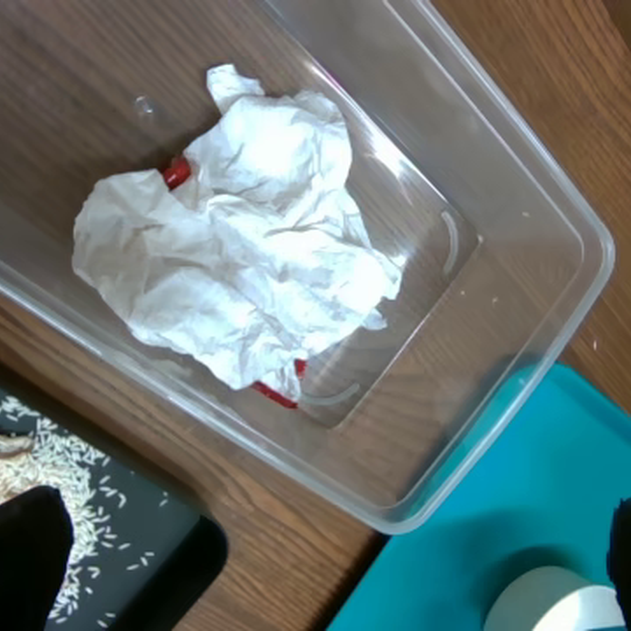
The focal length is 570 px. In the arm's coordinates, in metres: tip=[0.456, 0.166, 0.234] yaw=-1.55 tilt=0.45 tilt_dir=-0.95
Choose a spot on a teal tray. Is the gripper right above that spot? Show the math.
Teal tray: at (575, 458)
Spot straight below the gripper: (199, 318)
Offset right in the image ≈ 0.286 m
Offset up in the image ≈ -0.143 m
Image right, in the arm's axes = (cos(yaw), sin(yaw)) = (cos(-1.55), sin(-1.55)) = (0.021, -1.000)
Image up, in the arm's axes = (-sin(yaw), cos(yaw)) = (1.000, 0.021)
Move = offset right × image right + offset up × image up = 0.286 × (0.021, -1.000) + (-0.143) × (1.000, 0.021) = (-0.137, -0.289) m
Target = tip + move = (0.456, 0.166) + (-0.137, -0.289) = (0.319, -0.123) m
Length of the move = √((-0.137)² + (-0.289)²) = 0.320 m
Lined up (within 0.02 m)? 0.320 ≥ 0.02, so no
